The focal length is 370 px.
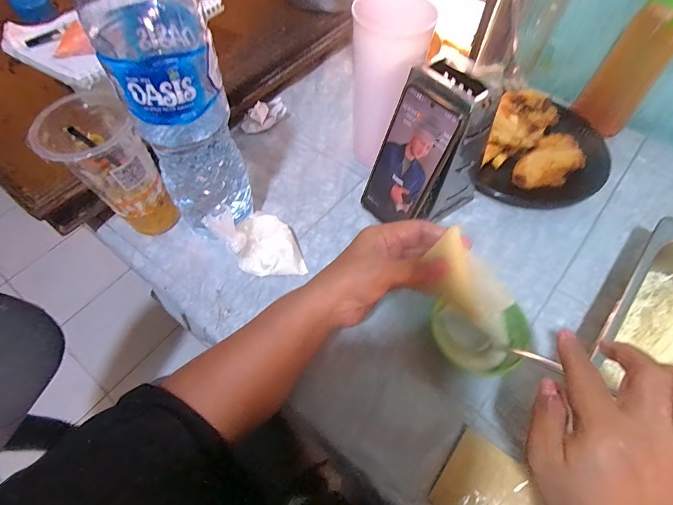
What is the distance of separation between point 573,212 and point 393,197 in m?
0.241

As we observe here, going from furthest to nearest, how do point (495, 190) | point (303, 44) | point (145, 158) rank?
point (303, 44) > point (495, 190) > point (145, 158)

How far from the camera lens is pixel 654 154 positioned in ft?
1.771

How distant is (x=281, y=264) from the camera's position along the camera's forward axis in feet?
1.407

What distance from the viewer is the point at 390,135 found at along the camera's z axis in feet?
1.374

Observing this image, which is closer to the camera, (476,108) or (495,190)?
(476,108)

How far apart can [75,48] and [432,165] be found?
433 mm

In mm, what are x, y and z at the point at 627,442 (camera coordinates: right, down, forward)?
(161, 105, 204)

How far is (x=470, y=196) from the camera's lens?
0.492 metres

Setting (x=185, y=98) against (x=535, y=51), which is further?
(x=535, y=51)

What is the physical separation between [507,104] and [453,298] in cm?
37.6

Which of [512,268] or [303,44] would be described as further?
[303,44]

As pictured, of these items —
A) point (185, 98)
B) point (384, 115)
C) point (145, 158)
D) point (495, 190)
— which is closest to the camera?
point (185, 98)

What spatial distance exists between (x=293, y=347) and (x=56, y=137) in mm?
304

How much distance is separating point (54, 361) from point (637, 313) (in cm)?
80.7

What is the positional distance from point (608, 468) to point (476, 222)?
1.040 ft

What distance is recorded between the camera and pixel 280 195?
0.506 metres

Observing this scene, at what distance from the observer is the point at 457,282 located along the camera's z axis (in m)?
0.297

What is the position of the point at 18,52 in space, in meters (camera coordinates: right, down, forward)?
(-0.354, -0.223, 0.414)

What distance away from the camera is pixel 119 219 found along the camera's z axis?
1.590ft

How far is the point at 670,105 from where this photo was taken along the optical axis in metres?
0.524

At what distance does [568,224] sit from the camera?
0.471m

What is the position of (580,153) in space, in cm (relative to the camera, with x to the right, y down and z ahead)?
(32.1, -13.0, 48.7)
